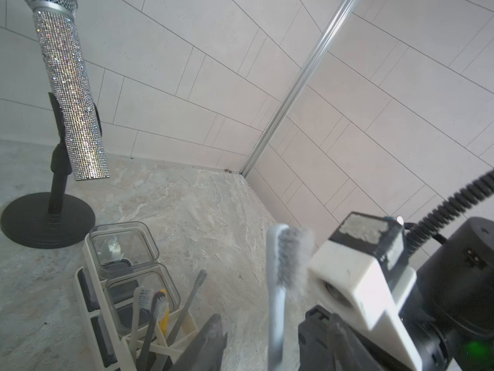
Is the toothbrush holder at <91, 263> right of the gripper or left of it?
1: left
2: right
1

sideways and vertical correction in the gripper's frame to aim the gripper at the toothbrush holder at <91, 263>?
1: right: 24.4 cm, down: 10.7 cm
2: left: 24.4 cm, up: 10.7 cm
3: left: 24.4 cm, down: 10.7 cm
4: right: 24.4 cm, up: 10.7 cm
3

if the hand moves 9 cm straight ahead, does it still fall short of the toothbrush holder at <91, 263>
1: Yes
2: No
1

